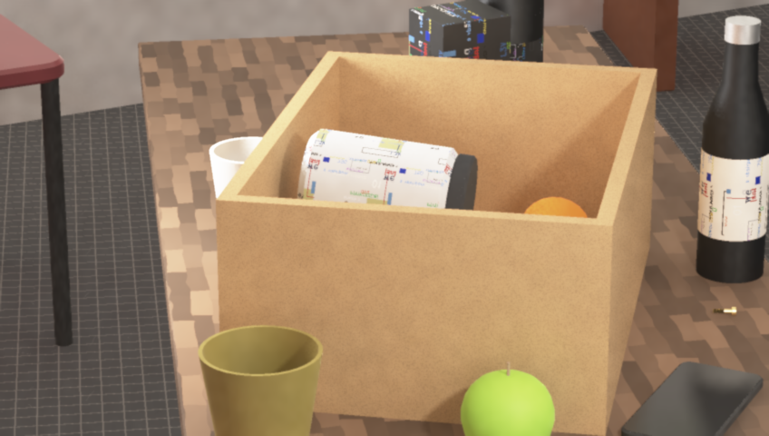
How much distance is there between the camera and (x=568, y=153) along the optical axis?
2.086 meters

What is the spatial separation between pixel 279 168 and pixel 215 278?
7.65 inches

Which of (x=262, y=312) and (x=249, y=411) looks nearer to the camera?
(x=249, y=411)

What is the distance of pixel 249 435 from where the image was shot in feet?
5.477

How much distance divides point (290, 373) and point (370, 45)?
1123 mm

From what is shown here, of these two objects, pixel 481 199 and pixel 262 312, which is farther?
pixel 481 199

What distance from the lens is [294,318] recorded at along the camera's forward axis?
1764 mm

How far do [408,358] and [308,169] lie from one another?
19.2 centimetres

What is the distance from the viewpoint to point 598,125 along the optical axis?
6.794ft

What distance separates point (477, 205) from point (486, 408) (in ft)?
1.525

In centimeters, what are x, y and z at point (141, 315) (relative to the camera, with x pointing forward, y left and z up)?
(371.1, 39.0, -15.7)

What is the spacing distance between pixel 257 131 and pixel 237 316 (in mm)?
679

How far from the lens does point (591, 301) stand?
5.617 feet

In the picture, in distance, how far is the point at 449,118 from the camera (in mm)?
2096

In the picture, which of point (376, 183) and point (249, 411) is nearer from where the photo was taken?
point (249, 411)

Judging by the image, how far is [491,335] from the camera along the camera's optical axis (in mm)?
1737

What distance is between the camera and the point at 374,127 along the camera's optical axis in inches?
83.17

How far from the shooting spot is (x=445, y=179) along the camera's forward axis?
1843mm

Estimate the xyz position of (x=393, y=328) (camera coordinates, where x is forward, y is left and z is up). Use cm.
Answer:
(175.1, -0.7, -8.4)

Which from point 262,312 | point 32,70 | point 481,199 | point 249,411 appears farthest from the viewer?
point 32,70

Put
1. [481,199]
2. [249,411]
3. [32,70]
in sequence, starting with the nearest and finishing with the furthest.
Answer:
[249,411]
[481,199]
[32,70]

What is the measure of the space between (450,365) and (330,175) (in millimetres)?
199

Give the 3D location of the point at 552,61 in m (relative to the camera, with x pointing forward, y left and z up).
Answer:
(2.667, -0.194, 0.181)
